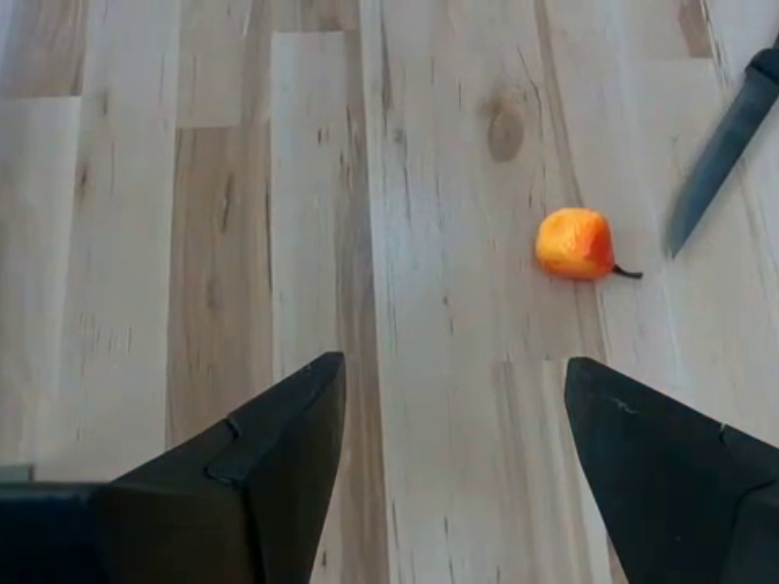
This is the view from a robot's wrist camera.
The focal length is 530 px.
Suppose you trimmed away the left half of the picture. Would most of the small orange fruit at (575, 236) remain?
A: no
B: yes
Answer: B
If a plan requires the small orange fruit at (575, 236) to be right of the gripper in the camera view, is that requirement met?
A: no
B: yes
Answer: B
